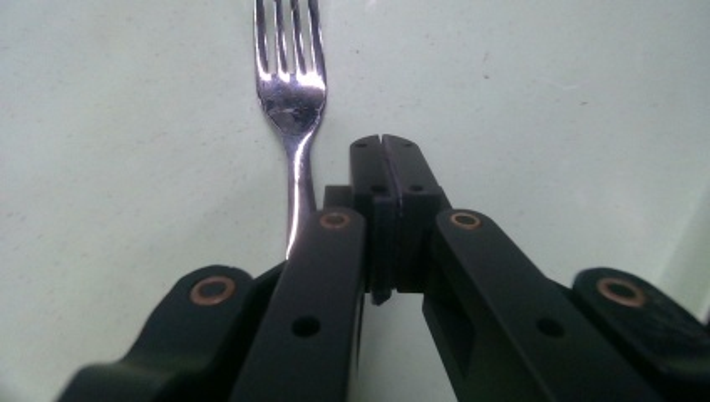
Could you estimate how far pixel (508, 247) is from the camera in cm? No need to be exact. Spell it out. Seven centimetres
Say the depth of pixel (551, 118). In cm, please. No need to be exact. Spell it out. Fourteen centimetres
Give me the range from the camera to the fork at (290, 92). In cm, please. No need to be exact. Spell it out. Thirteen centimetres
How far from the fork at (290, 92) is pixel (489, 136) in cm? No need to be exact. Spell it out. Seven centimetres
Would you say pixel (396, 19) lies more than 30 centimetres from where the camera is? No
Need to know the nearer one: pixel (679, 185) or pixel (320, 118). Pixel (320, 118)
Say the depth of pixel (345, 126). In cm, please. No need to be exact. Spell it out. Thirteen centimetres
